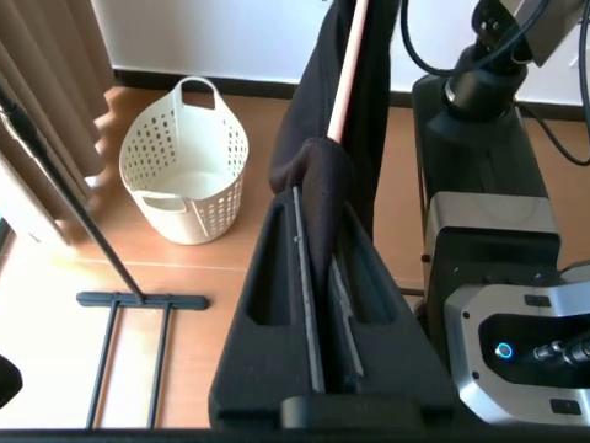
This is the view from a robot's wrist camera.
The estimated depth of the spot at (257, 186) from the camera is 1.51 meters.
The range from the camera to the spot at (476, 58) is 0.51 meters.
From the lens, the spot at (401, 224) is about 1.47 meters away.
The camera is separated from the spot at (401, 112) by 1.75 meters.
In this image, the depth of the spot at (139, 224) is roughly 1.39 meters.
